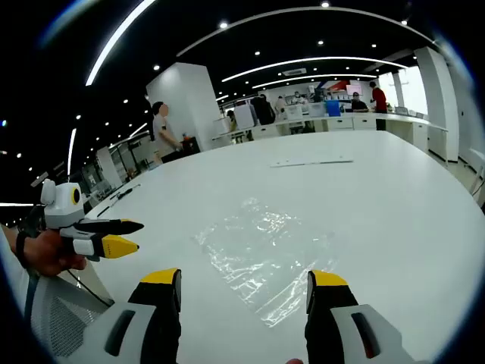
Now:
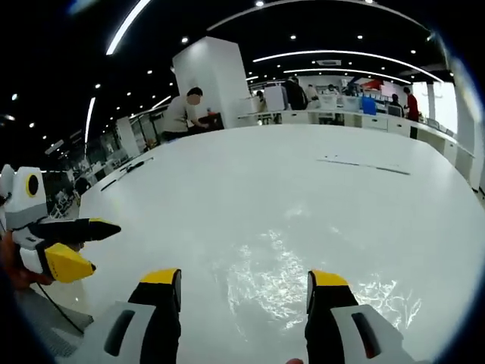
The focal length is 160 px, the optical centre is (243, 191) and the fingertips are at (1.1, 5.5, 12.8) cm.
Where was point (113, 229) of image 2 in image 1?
[138, 226]
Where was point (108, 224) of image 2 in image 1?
[135, 223]
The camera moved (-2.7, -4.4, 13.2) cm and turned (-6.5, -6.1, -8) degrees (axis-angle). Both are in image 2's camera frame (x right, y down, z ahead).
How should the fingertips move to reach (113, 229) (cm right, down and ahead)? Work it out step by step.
Match in image 1: (138, 226)
Lens distortion: too large to triangulate
Estimated depth ≈ 15.0 cm
Right of the camera ≈ -16.7 cm
Down from the camera ≈ 4.8 cm
From the fingertips = (right, down, depth) - fingertips = (-16.7, 4.8, 15.0) - (1.1, 5.5, 12.8) = (-17.8, -0.7, 2.2) cm
Between the fingers? no
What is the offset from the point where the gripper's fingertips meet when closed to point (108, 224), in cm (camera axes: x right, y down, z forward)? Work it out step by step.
Match in image 1: (135, 223)
Lens distortion: too large to triangulate
Estimated depth ≈ 14.6 cm
Right of the camera ≈ -17.1 cm
Down from the camera ≈ 4.2 cm
From the fingertips = (right, down, depth) - fingertips = (-17.1, 4.2, 14.6) - (1.1, 5.5, 12.8) = (-18.2, -1.3, 1.8) cm
Between the fingers? no
